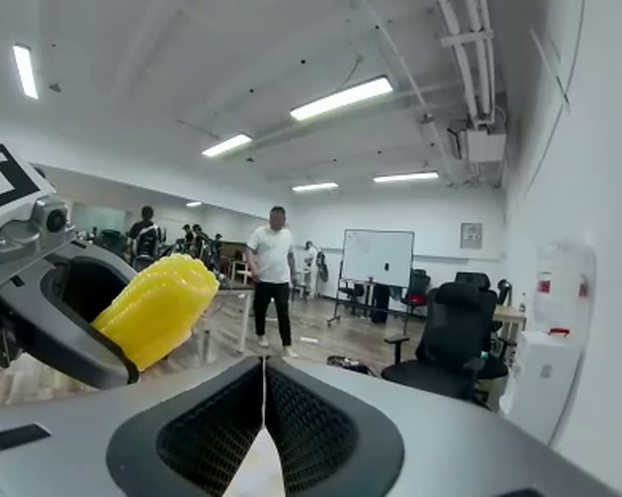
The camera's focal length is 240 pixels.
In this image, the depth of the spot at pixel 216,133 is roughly 4.34 m.
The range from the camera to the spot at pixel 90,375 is 0.09 m.
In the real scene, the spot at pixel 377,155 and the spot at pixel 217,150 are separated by 3.07 m, point to point.
